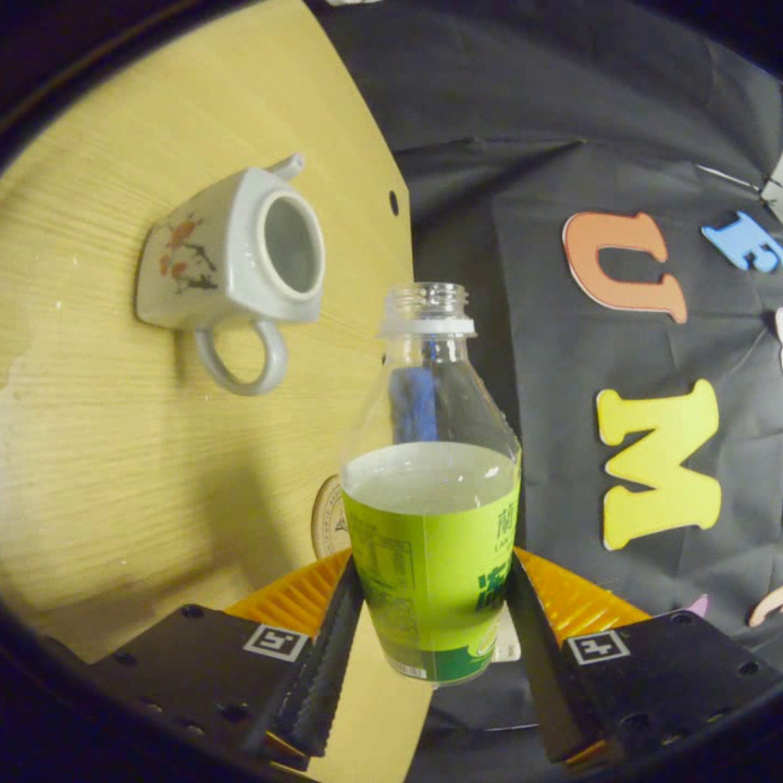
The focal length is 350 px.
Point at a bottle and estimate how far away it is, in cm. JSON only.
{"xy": [432, 452], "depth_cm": 9.7}
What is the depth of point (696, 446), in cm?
62.1
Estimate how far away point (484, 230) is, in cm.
72.3
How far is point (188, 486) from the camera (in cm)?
13.3
